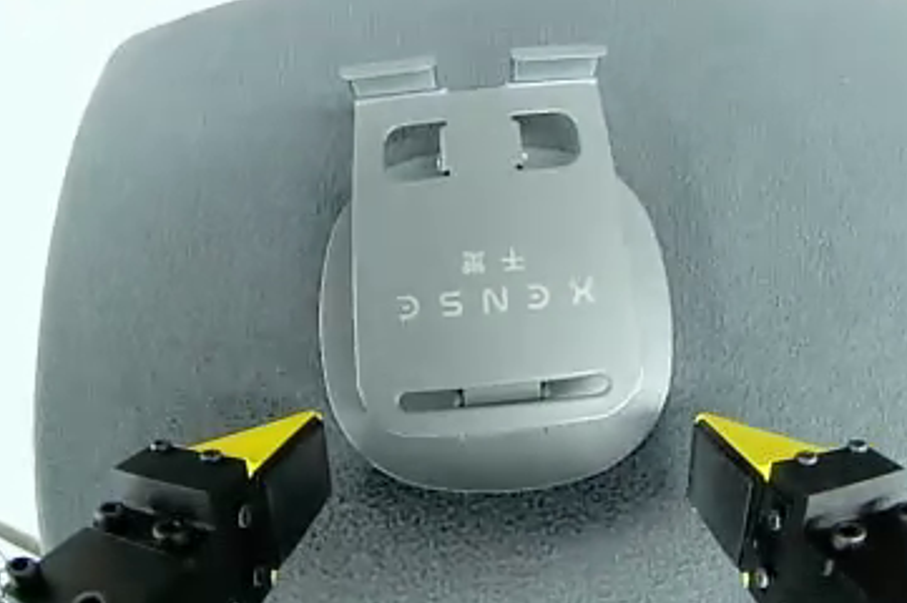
(1) What's the grey metal phone stand's width, in cm?
Solution: 8.3 cm.
(2) In this picture, how far from the camera is the grey metal phone stand, in cm?
Solution: 10.4 cm.
